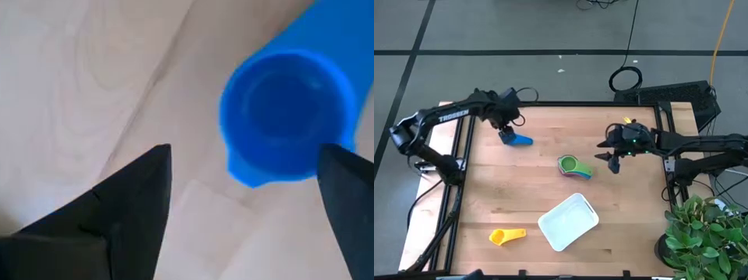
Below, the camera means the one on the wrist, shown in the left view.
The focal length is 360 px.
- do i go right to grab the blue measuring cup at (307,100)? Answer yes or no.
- yes
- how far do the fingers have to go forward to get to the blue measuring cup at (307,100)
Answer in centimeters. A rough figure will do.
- 6 centimeters
